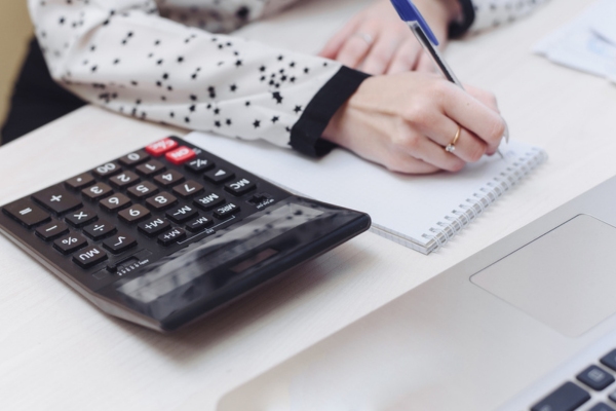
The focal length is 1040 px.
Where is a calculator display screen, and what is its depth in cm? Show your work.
Location: (219, 256)
Opposite edges: (130, 297), (321, 211)
Apparent span = √((321 − 130)² + (297 − 211)²) = 209 px
True span ≈ 10.2 cm
Distance = focal length × true span ÷ apparent span = 1040 × 10.2 ÷ 209 = 50.8 cm
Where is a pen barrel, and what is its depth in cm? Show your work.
Location: (433, 52)
Opposite edges: (410, 22), (461, 87)
Apparent span = √((461 − 410)² + (87 − 22)²) = 83 px
True span ≈ 4.8 cm
Distance = focal length × true span ÷ apparent span = 1040 × 4.8 ÷ 83 = 60.1 cm
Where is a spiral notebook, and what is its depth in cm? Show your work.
Location: (382, 188)
Opposite edges: (188, 139), (502, 194)
Apparent span = √((502 − 188)² + (194 − 139)²) = 319 px
True span ≈ 18.3 cm
Distance = focal length × true span ÷ apparent span = 1040 × 18.3 ÷ 319 = 59.7 cm
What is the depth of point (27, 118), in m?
0.82
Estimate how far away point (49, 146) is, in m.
0.67
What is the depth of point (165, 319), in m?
0.47
